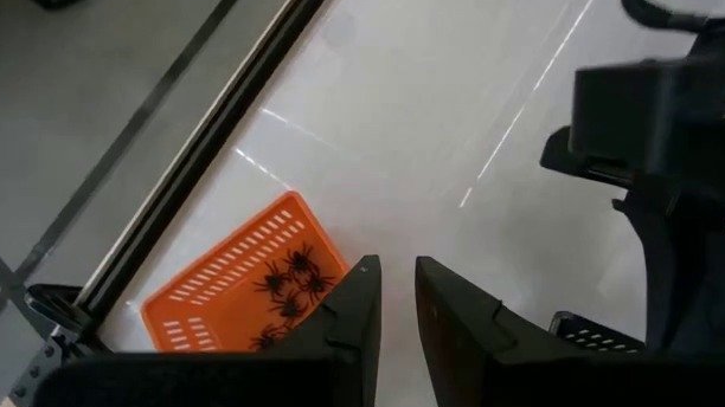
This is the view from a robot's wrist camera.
I need the depth offset of the spot at pixel 55,19 relative to the spot at pixel 244,316, please.
a) 151.9 cm
b) 475.0 cm
c) 268.6 cm
a)
For the log: distance between the orange tray at 244,283 and the spot at pixel 564,304?
a) 25.8 cm
b) 15.2 cm
a)
How do the orange tray at 244,283 and the spot at pixel 564,304 compare, which is closer to the camera?
a) the orange tray at 244,283
b) the spot at pixel 564,304
b)
i need the depth for the spot at pixel 205,291
a) 32.3 cm
b) 19.8 cm
a)
